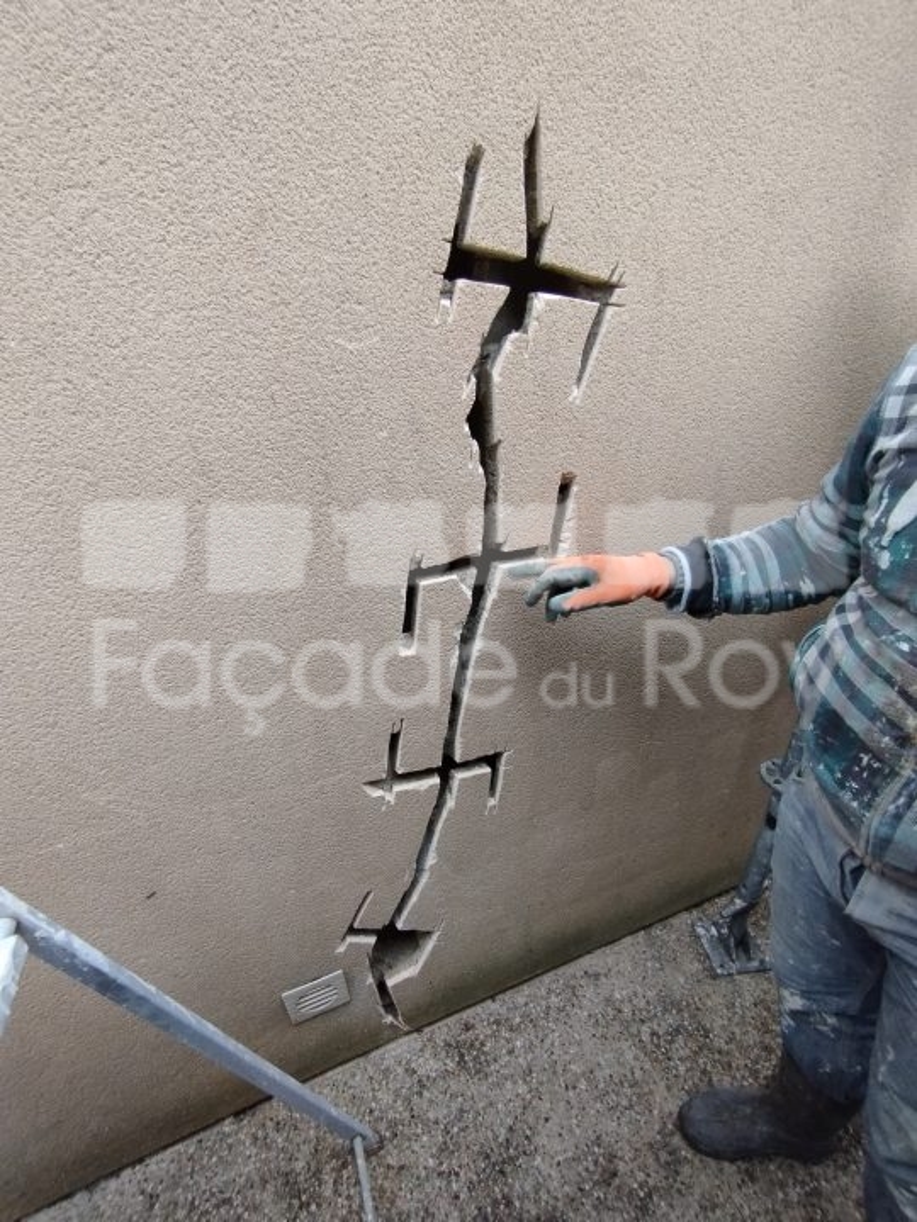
depth check: pixel column 406, row 946 vs pixel column 415, row 313, which is farther
That's pixel column 406, row 946.
Report the depth difference of the dark work boot located at column 766, row 1119 with respect to pixel column 87, row 696. Use centimeters.
Looks like 26.2 centimetres.
What is the depth value of pixel column 72, row 443? Use centimeters.
It's roughly 67.7 centimetres from the lens.
How much distance lies between the dark work boot located at column 766, row 1119 and pixel column 87, row 696, point to point? Use centimeters.
About 107.3 centimetres, straight-line.
Let me check the distance from pixel column 72, row 443 to pixel column 415, row 313. Use centimeters.
~34.9 centimetres
